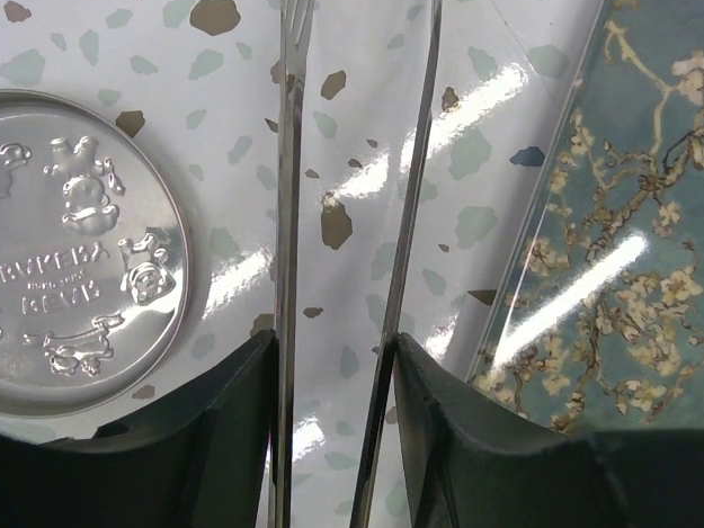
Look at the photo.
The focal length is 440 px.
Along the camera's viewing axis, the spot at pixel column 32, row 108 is 19 centimeters out.
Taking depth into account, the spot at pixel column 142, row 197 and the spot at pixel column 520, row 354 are 18 centimeters apart.
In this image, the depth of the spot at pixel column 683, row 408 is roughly 20 centimeters.
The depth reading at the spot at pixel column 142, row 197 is 20 centimeters.
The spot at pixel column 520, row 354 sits 20 centimeters from the camera.
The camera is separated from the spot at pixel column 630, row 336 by 20 centimeters.
